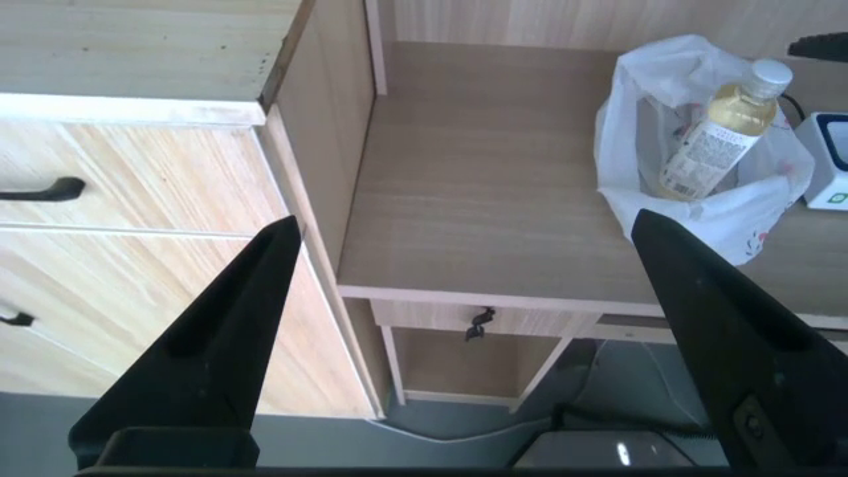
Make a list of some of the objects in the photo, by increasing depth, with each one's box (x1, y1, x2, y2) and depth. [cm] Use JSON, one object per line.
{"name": "wooden drawer cabinet", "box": [0, 121, 284, 235], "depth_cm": 33.5}
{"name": "clear plastic bottle", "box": [659, 60, 792, 201], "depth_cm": 45.4}
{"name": "wooden drawer cabinet", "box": [371, 299, 592, 337], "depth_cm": 57.8}
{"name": "white plastic bag", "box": [594, 36, 815, 265], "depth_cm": 62.2}

